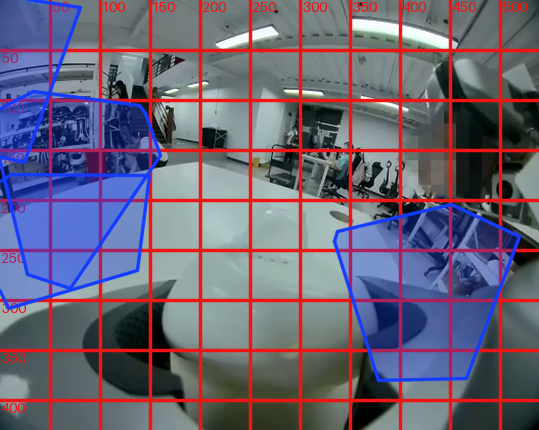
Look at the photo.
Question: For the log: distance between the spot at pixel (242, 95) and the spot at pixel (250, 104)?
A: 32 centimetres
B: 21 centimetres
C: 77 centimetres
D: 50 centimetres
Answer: D

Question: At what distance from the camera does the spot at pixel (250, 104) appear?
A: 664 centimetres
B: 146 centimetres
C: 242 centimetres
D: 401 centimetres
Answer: D

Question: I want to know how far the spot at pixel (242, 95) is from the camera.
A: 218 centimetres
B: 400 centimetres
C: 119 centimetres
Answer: B

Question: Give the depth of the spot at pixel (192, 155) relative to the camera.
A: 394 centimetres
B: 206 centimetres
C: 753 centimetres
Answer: A

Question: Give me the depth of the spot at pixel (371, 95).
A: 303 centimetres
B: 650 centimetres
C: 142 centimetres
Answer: A

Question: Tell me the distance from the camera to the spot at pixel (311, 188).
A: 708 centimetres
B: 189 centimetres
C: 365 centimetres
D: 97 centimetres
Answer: C

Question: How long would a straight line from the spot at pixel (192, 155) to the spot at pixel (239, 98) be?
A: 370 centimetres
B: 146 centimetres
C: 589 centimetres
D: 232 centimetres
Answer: D

